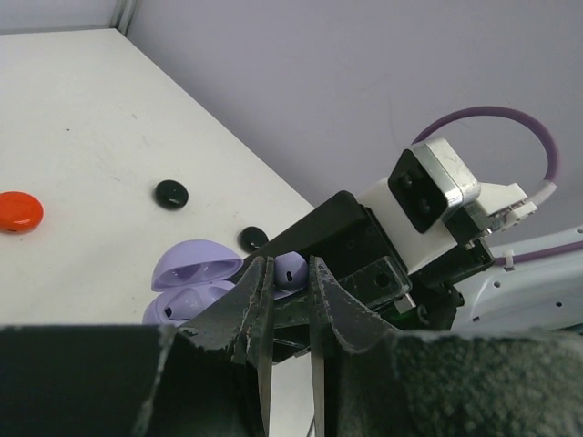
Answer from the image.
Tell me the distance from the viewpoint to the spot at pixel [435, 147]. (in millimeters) Close to 191 mm.
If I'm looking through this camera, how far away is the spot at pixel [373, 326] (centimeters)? I'd estimate 7.7 cm.
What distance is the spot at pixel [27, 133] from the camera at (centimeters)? Around 46.2 cm.
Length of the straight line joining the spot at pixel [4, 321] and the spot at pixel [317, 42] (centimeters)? It's about 60.5 cm.
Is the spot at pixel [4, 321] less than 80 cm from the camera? Yes
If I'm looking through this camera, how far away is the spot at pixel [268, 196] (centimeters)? It's 68.1 cm away.
